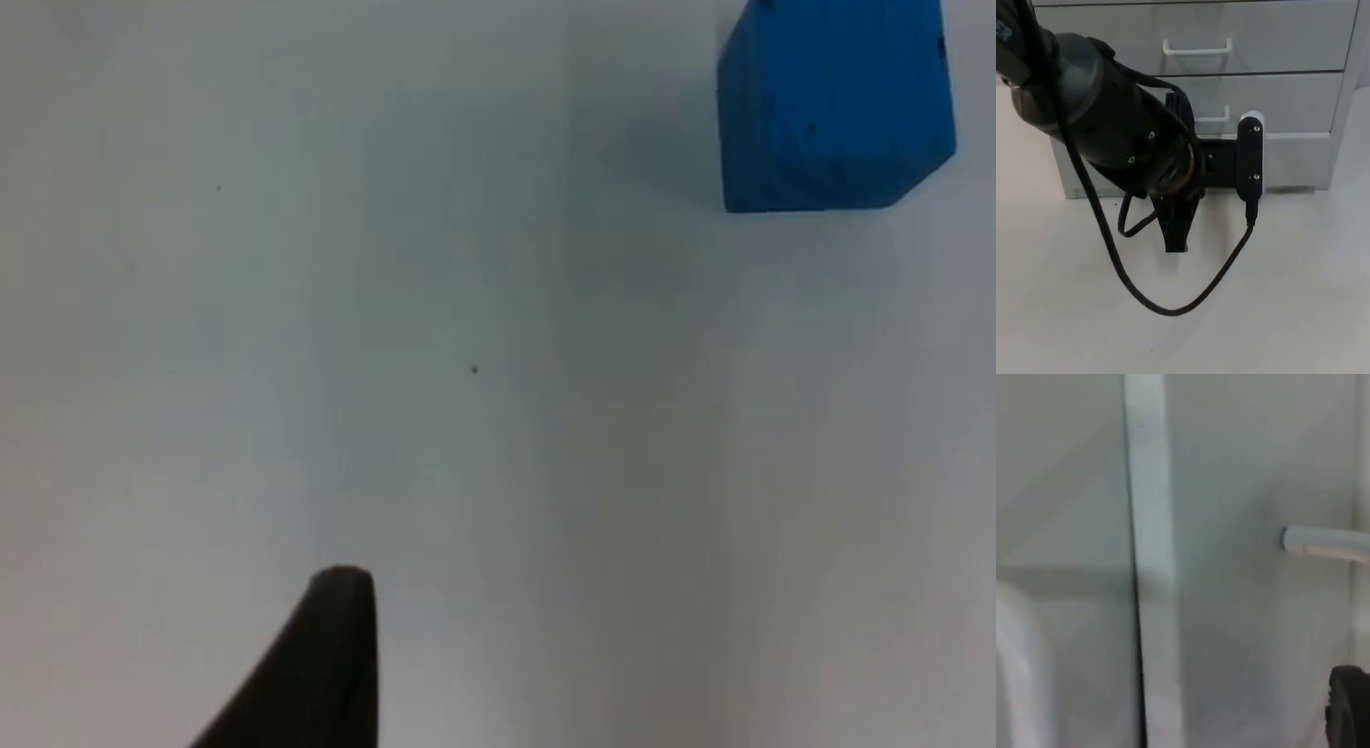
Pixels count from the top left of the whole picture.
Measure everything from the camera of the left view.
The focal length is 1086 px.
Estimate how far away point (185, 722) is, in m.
0.317
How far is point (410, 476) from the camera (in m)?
0.327
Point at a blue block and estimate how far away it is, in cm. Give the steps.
Location: (835, 94)
Endpoints: (717, 102), (950, 90)
Apparent size = √((950 − 717)² + (102 − 90)²) = 233 px
Real size ≈ 6.7 cm
Distance from the camera = focal length × real size / apparent size = 1086 × 6.7 / 233 = 31.2 cm
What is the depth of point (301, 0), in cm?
36.0
